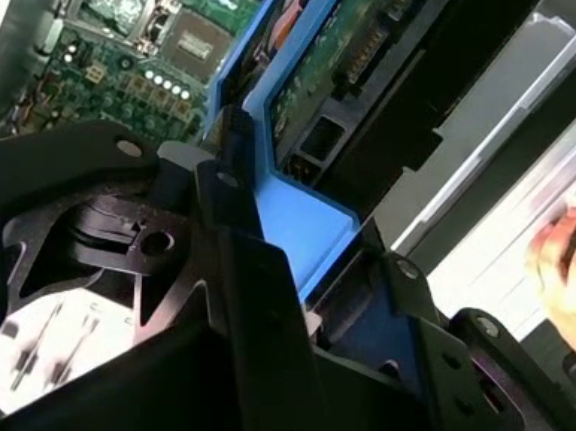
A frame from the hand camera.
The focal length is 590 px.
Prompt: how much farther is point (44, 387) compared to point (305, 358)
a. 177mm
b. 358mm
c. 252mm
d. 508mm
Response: d

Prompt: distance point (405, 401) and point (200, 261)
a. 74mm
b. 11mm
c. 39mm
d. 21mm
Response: c

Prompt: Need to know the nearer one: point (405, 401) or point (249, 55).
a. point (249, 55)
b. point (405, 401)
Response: b

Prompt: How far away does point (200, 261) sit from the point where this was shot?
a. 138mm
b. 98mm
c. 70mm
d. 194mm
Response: b

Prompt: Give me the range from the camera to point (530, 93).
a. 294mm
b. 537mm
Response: a

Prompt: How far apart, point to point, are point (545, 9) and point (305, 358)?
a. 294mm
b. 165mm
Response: a

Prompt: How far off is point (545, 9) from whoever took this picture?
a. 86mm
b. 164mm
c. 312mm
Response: c

